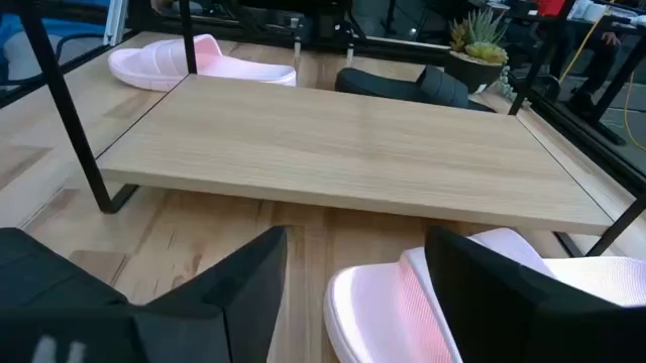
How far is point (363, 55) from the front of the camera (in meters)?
0.69

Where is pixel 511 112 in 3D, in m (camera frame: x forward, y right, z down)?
(0.426, 0.237, -0.092)

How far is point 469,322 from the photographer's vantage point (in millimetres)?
79

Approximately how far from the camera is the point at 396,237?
282 millimetres

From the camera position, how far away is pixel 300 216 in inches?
11.36

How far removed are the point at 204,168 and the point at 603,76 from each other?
13.077ft

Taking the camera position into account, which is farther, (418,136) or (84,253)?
(418,136)

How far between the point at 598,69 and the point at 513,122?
368.2cm

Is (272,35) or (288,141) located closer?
(288,141)

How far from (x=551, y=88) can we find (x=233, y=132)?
596 mm

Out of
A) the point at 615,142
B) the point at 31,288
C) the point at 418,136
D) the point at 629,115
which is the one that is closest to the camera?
the point at 31,288

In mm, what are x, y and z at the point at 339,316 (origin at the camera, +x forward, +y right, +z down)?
(188, 5, 77)

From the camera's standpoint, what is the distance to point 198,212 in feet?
0.91

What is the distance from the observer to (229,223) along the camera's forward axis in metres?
0.27

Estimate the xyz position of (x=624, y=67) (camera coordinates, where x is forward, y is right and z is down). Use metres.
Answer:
(2.752, 2.493, -0.981)

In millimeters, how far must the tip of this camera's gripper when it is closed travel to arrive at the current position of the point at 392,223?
193

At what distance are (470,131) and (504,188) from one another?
0.320ft

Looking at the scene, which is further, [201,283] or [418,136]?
[418,136]

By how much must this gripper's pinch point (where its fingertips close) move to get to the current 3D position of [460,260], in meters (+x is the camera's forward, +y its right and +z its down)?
(-0.027, 0.022, 0.001)

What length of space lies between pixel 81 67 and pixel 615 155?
0.75 m

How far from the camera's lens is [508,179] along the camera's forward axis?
295mm

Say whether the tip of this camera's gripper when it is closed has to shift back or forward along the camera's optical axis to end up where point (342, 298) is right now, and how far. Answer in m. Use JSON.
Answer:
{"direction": "forward", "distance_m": 0.087}

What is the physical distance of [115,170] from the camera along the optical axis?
0.774ft

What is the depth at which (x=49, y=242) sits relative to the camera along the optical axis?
23.2 cm

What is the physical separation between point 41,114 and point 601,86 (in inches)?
159.85

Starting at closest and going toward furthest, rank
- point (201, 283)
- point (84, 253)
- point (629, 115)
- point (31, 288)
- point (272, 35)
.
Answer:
point (201, 283)
point (31, 288)
point (84, 253)
point (272, 35)
point (629, 115)

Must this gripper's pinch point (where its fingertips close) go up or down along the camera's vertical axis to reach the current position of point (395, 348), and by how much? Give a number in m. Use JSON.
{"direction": "down", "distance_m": 0.077}
